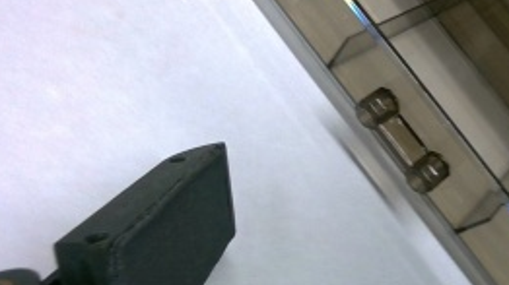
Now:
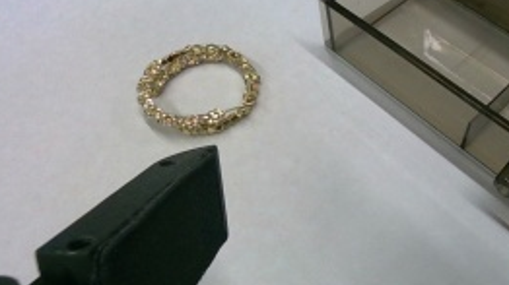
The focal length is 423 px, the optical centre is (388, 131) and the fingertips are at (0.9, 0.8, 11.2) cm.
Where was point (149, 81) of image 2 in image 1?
out of view
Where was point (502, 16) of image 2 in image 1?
out of view
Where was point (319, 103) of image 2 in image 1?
out of view
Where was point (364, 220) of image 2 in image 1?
[195, 108]
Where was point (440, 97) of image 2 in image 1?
[321, 7]
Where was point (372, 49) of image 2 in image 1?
out of view
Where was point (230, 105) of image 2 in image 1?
out of view
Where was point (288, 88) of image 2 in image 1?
out of view
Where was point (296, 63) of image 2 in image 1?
out of view
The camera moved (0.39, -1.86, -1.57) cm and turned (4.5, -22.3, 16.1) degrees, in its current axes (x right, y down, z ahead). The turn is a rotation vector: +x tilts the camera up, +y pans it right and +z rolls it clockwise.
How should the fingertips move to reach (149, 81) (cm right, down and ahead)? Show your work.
Same point in image 1: out of view, so can't triangulate
Estimated depth ≈ 17.2 cm
Right of the camera = (x - centre x) · depth / focal length = (149 - 388) · 17.2 / 423 = -9.7 cm
Down from the camera = (y - centre y) · depth / focal length = (81 - 131) · 17.2 / 423 = -2.0 cm
From the fingertips = (right, down, depth) - fingertips = (-9.7, -2.0, 17.2) - (0.9, 0.8, 11.2) = (-10.6, -2.8, 6.0) cm
Is that point where the fingertips would close? no
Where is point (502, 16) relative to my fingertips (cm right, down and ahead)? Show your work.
Same point in image 1: out of view, so can't triangulate
Estimated depth ≈ 19.6 cm
Right of the camera = (x - centre x) · depth / focal length = (502 - 388) · 19.6 / 423 = 5.3 cm
Down from the camera = (y - centre y) · depth / focal length = (16 - 131) · 19.6 / 423 = -5.3 cm
From the fingertips = (right, down, depth) - fingertips = (5.3, -5.3, 19.6) - (0.9, 0.8, 11.2) = (4.4, -6.1, 8.4) cm
Is that point where the fingertips would close? no
